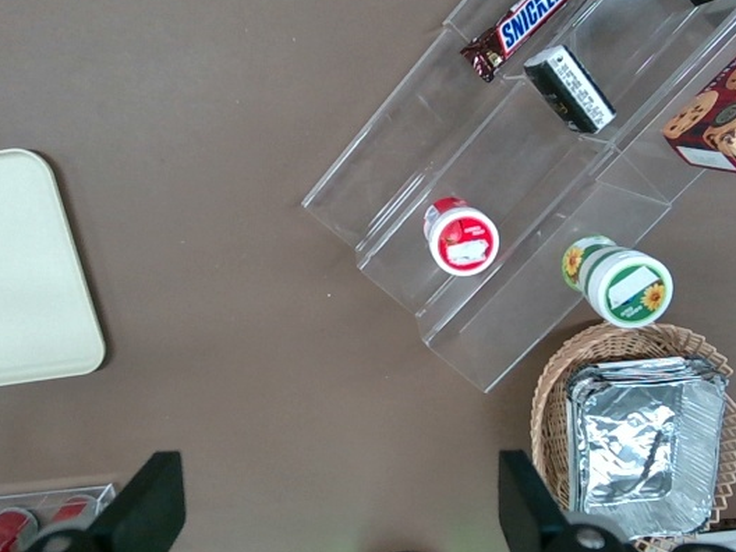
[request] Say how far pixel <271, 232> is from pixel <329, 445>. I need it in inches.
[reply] 10.7 inches
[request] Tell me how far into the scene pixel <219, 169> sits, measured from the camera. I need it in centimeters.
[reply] 57.1 centimeters
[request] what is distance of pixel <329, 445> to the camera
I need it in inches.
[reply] 26.6 inches
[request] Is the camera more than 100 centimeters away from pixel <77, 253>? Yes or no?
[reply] no
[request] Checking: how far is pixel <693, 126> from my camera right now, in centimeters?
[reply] 45.0 centimeters
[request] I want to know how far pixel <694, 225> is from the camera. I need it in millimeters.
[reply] 597 millimeters
